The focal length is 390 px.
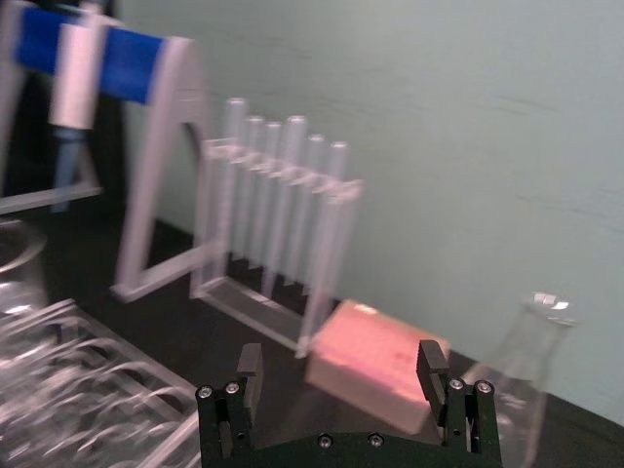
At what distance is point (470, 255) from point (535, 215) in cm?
12.8

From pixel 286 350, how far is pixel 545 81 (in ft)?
1.774

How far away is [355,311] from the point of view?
1.331 feet

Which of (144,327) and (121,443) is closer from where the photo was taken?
(121,443)

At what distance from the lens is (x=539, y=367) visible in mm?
298

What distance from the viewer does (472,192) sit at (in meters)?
0.665

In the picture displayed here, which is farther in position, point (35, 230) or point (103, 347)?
point (35, 230)

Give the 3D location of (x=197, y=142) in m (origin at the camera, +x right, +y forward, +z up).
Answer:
(-0.128, 0.433, 0.104)

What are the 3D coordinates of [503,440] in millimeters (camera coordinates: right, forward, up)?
(157, 310, -168)

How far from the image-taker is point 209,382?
1.158ft

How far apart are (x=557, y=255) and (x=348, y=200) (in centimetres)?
48.2

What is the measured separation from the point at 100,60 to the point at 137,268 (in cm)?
22.9

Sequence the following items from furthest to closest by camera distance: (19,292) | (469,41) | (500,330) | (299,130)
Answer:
(500,330) > (469,41) > (299,130) > (19,292)

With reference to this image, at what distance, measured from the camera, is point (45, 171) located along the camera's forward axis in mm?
686

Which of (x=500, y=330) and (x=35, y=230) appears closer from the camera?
(x=35, y=230)

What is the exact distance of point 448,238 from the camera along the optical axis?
71.2cm

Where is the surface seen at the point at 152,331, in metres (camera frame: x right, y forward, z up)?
(-0.164, 0.395, -0.100)

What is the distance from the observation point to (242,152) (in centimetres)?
38.4

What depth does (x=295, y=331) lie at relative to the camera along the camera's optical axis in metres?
0.433

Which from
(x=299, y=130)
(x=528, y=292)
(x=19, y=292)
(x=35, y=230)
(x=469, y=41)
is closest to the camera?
(x=19, y=292)

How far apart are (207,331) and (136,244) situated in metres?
0.120

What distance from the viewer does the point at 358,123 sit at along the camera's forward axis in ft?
2.348

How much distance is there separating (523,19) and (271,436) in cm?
63.9
